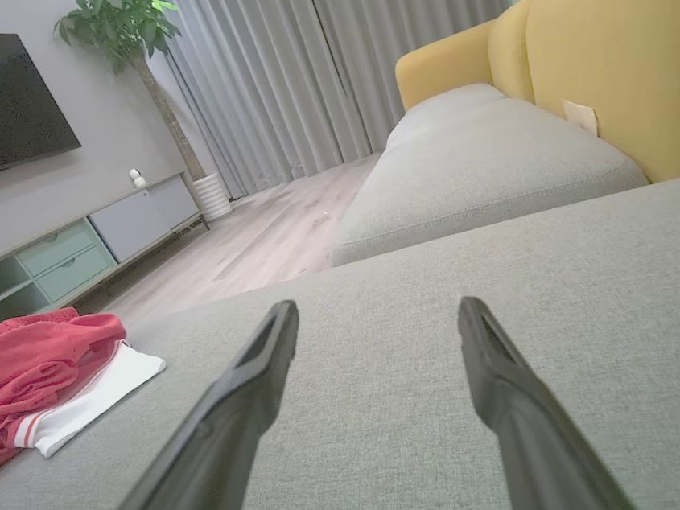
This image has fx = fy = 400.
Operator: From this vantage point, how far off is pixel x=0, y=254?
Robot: 6.5 ft
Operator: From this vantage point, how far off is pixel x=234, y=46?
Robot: 12.6 ft
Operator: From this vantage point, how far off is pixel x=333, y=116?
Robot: 12.8 ft
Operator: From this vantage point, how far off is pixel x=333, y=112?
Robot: 12.8 ft
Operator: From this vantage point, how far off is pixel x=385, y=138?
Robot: 12.8 ft
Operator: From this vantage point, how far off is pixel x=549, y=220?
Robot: 1.4 ft
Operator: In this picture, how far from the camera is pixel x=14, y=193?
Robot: 7.9 ft
